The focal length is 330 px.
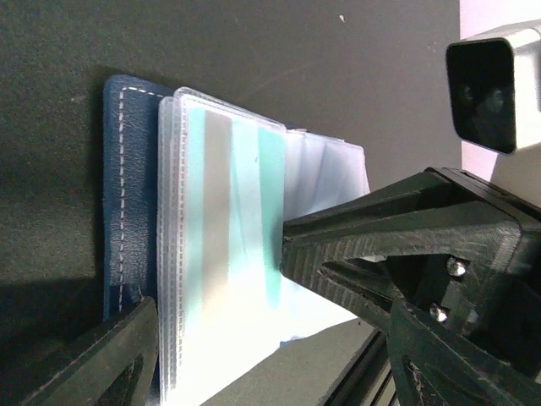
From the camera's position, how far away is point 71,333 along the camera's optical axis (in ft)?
0.279

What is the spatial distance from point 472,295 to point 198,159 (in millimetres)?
106

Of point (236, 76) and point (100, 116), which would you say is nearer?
point (100, 116)

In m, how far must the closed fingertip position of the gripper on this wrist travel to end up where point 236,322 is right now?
0.028

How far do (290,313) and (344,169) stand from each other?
8.1 cm

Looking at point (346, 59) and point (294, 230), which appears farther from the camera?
point (346, 59)

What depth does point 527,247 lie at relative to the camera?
10.9cm

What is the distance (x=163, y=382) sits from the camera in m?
0.097

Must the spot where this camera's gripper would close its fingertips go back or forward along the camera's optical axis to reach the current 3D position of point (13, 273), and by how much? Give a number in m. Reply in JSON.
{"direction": "back", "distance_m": 0.021}

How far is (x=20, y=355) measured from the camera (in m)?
0.076

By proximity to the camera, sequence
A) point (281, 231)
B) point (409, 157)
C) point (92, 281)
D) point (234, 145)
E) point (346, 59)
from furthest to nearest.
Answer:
point (409, 157), point (346, 59), point (281, 231), point (234, 145), point (92, 281)

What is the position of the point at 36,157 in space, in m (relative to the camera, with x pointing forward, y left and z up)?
(0.078, 0.056, 0.011)

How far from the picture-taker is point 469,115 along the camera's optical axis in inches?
5.48

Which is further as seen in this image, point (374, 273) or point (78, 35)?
point (374, 273)

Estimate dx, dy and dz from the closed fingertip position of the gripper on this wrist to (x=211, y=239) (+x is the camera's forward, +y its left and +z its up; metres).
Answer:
(0.011, 0.020, 0.022)

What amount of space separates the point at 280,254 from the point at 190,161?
61mm

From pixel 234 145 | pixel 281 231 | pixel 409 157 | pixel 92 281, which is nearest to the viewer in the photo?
pixel 92 281

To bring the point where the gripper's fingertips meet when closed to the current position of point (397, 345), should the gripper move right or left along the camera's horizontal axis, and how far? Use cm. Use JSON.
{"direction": "right", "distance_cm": 3.3}

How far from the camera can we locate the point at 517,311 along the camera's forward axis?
0.381 ft

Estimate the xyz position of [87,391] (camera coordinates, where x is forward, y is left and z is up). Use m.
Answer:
(0.061, 0.034, -0.035)

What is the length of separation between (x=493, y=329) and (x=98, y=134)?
150 mm

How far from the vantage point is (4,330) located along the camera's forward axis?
0.074 m

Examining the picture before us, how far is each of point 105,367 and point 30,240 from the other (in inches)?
1.39

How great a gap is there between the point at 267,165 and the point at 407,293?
0.275 ft

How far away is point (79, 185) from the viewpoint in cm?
8.6

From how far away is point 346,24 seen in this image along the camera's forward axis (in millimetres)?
211

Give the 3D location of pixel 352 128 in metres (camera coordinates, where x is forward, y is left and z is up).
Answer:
(0.221, -0.055, 0.051)
